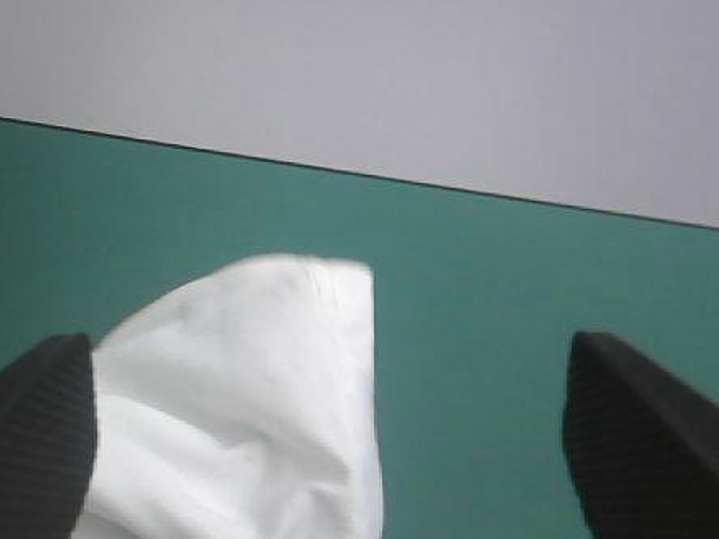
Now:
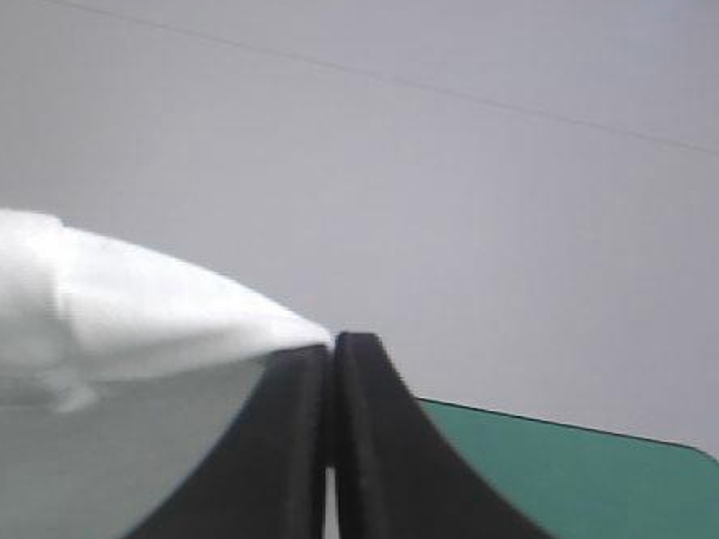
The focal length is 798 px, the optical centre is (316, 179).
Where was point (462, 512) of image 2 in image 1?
on the gripper
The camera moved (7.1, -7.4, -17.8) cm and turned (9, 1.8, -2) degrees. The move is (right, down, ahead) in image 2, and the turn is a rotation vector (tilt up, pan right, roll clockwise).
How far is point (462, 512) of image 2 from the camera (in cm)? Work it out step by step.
Match in image 1: it moves with the camera, so can't triangulate
Depth ≈ 7.6 cm
